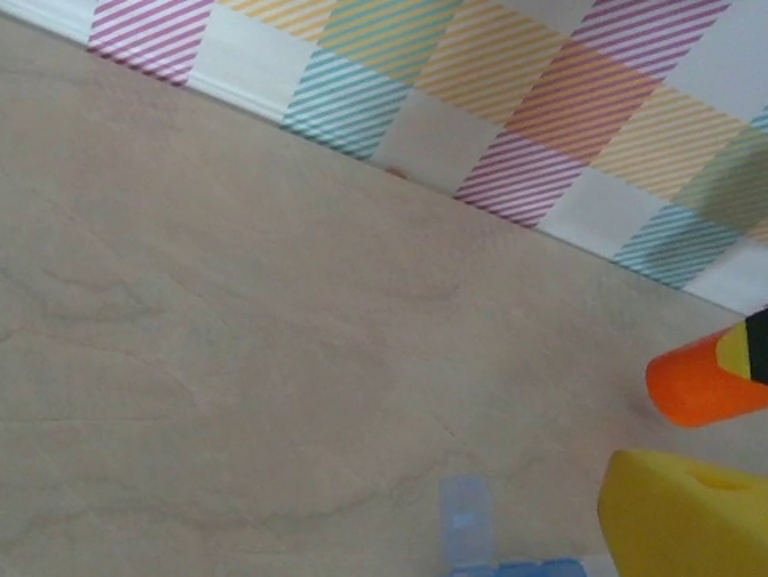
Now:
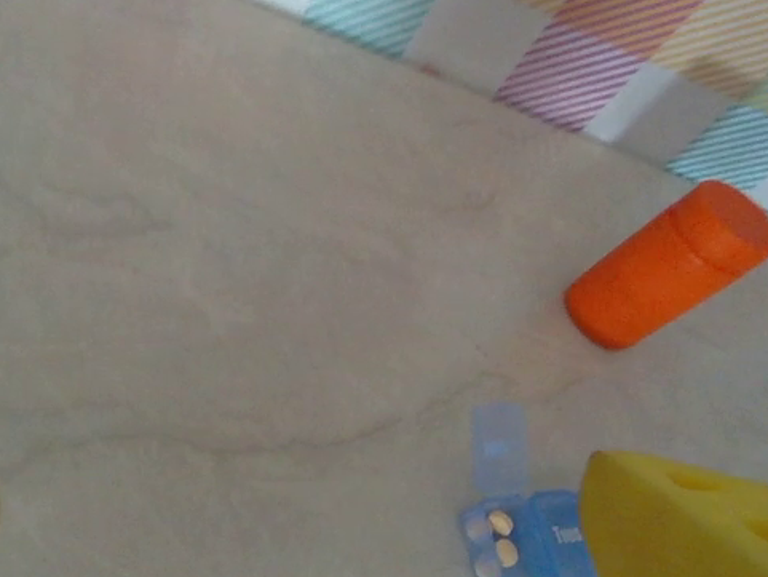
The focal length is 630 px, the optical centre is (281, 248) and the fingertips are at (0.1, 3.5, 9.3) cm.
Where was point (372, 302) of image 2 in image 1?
[347, 384]
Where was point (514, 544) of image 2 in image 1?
out of view
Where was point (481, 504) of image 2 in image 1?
[451, 575]
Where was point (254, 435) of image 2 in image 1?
[238, 509]
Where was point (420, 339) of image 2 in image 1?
[392, 419]
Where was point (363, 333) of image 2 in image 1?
[338, 413]
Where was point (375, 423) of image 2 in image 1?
[351, 498]
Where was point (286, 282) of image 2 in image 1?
[267, 365]
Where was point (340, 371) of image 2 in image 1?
[318, 449]
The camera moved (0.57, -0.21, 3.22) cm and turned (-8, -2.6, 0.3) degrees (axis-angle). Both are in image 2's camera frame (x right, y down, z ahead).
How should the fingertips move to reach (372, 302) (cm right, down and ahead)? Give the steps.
Same point in image 1: (347, 384)
Lens distortion: small
With the camera's turn undone = (347, 384) rotated by (8, 2.6, -0.3) degrees = (375, 294)
Shift in y = 294 - 302 = -8 px, too small to triangulate
Estimated depth: about 35.1 cm
Right of the camera = (x - centre x) * depth / focal length = (372 - 281) * 35.1 / 630 = 5.1 cm
Down from the camera = (y - centre y) * depth / focal length = (302 - 248) * 35.1 / 630 = 3.0 cm
From the fingertips = (right, down, depth) - fingertips = (5.1, 3.0, 35.1) - (0.1, 3.5, 9.3) = (5.0, -0.5, 25.8) cm
Would closing now pinch that exact spot? no
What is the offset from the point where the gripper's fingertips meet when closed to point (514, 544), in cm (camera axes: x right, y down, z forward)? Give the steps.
Same point in image 1: out of view, so can't triangulate
Estimated depth: about 28.4 cm
Right of the camera: about 10.7 cm
Down from the camera: about 13.5 cm
From the fingertips = (right, down, depth) - fingertips = (10.7, 13.5, 28.4) - (0.1, 3.5, 9.3) = (10.6, 10.0, 19.1) cm
Would closing now pinch that exact spot? no
